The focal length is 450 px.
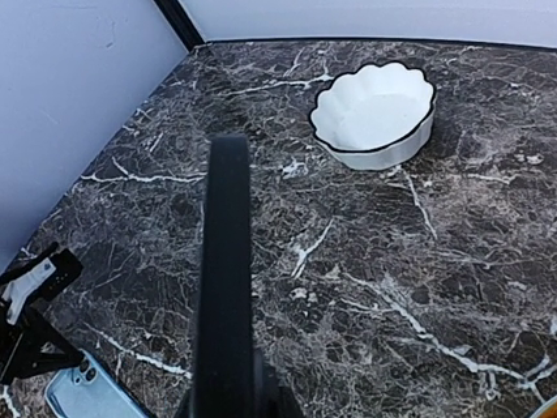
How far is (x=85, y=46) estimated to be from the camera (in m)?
0.713

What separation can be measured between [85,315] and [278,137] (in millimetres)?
325

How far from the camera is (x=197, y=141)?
62.4 centimetres

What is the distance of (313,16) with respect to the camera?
2.174 ft

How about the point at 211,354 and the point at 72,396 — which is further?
the point at 72,396

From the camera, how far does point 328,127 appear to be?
0.484 metres

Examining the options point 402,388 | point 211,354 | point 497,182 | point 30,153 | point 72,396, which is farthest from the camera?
point 30,153

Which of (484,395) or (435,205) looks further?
(435,205)

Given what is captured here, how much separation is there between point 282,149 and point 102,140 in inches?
16.49

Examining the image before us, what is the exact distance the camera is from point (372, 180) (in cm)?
44.9

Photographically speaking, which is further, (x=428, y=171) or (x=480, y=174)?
(x=428, y=171)

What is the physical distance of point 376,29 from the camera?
2.018ft

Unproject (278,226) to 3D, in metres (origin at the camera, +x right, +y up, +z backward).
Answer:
(0.000, -0.018, -0.465)

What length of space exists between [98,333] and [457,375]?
37.9cm

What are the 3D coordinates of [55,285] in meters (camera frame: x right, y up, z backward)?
(-0.218, -0.078, -0.400)

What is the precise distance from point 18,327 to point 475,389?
1.307 feet

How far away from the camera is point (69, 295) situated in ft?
1.754

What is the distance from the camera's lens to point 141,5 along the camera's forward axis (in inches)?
30.70

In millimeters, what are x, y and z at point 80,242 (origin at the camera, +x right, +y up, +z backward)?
(-283, -51, -597)

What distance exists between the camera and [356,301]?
0.377 m

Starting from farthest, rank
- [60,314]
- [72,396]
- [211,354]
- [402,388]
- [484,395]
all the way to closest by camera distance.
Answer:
[60,314] → [72,396] → [402,388] → [484,395] → [211,354]

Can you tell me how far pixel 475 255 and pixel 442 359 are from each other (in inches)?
3.68
